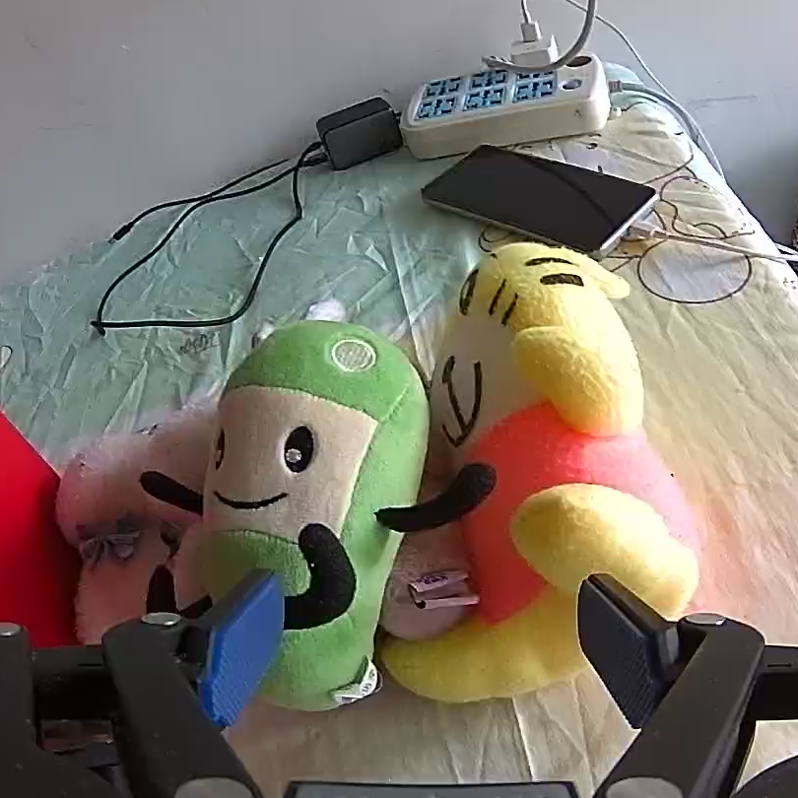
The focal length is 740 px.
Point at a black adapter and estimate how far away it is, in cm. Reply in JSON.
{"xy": [364, 131], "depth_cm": 60.3}
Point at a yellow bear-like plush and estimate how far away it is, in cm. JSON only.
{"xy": [539, 371], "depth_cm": 24.5}
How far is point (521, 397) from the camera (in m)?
0.261
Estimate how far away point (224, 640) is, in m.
0.097
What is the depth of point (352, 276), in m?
0.501
